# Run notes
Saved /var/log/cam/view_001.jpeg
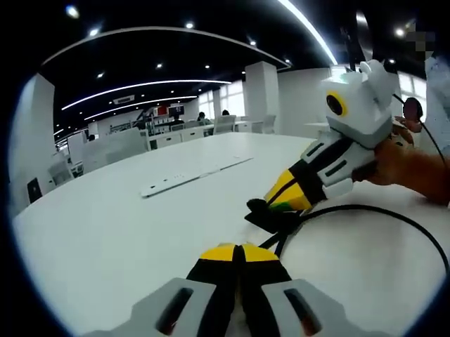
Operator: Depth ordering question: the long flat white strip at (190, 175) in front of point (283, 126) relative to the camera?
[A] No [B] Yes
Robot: B
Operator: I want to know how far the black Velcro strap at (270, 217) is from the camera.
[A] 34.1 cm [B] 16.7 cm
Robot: B
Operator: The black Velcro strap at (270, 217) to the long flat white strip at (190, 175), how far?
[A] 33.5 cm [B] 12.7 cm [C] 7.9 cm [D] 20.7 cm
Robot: D
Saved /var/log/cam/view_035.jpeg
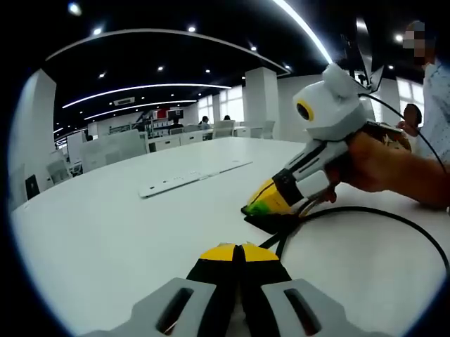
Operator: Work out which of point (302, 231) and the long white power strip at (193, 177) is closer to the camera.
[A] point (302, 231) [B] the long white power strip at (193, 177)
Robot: A
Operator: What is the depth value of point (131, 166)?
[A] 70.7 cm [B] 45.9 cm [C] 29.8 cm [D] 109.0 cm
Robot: B
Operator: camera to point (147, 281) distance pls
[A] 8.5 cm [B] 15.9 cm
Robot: A
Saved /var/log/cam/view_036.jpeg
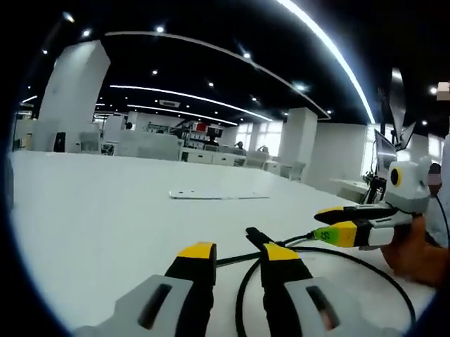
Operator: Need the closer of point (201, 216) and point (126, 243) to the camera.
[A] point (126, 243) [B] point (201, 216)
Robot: A
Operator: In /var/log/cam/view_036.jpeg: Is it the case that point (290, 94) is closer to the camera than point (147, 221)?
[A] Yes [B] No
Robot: B
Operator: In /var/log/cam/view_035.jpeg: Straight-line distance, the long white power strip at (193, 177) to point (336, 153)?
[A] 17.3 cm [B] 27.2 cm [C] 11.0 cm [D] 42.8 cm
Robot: B
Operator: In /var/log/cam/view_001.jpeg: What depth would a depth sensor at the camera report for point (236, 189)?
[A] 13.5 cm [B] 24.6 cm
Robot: B
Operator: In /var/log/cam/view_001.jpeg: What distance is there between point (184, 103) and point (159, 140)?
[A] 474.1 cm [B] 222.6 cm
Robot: A
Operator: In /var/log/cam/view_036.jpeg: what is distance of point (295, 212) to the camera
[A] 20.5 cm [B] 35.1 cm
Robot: B
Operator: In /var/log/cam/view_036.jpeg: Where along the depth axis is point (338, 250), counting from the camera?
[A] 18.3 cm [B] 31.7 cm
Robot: A
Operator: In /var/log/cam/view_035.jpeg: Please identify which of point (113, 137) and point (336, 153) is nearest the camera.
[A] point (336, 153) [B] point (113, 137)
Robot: A
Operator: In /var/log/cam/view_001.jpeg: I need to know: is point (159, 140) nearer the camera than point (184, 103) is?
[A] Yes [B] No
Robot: A
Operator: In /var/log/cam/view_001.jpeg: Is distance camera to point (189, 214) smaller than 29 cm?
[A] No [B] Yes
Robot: B
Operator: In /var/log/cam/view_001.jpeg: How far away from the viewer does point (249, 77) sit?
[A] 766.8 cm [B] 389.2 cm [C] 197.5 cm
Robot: B
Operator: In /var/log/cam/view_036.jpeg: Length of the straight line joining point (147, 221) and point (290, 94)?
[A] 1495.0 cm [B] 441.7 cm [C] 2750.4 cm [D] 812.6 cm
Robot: B
